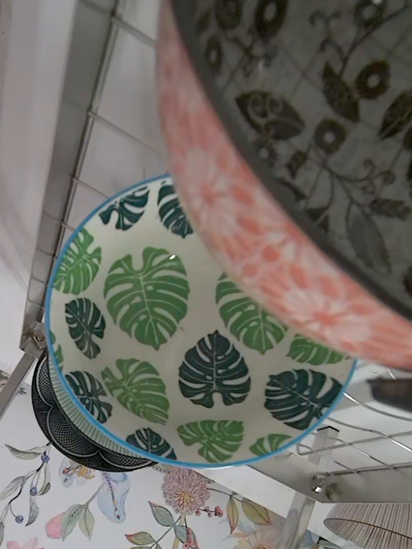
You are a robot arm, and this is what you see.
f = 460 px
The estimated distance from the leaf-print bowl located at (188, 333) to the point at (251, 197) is 163mm.
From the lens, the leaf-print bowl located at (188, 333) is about 229mm away.
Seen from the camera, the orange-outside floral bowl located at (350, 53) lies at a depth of 137mm.
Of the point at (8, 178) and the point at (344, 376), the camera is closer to the point at (344, 376).
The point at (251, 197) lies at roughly 72mm from the camera.
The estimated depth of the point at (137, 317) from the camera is 224mm.
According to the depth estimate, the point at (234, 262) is 82mm from the camera.
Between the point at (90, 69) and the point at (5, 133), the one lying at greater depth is the point at (5, 133).
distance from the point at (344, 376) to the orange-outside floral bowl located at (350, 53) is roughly 115mm
